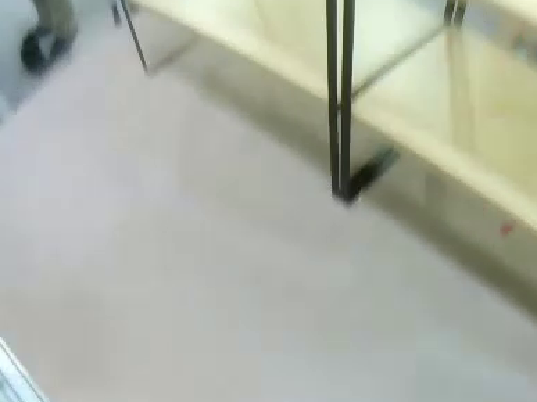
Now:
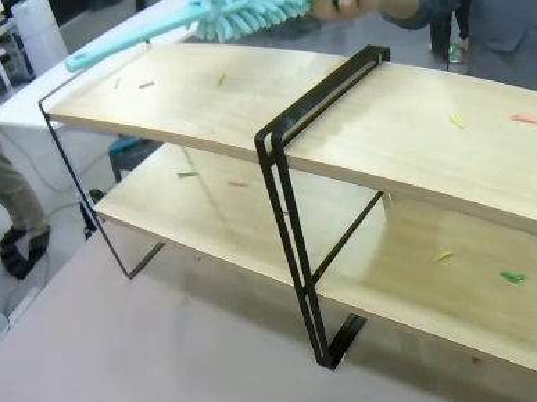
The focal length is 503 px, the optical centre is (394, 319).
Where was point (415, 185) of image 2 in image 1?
[505, 9]
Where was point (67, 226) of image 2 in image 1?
[97, 31]
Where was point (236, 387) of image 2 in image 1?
[239, 204]
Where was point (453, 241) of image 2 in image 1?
[513, 99]
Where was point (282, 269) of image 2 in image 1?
[320, 83]
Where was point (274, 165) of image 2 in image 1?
out of view
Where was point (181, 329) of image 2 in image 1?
[193, 134]
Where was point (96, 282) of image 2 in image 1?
[113, 76]
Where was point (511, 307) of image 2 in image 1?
out of view
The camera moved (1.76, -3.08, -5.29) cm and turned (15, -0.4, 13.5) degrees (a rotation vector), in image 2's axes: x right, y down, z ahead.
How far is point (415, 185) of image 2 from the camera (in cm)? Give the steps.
Match in image 1: (505, 9)
Lens distortion: too large to triangulate
Depth ~ 37.0 cm
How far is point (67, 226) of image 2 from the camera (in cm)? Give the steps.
Match in image 1: (97, 31)
Lens distortion: too large to triangulate
Depth ~ 205.8 cm
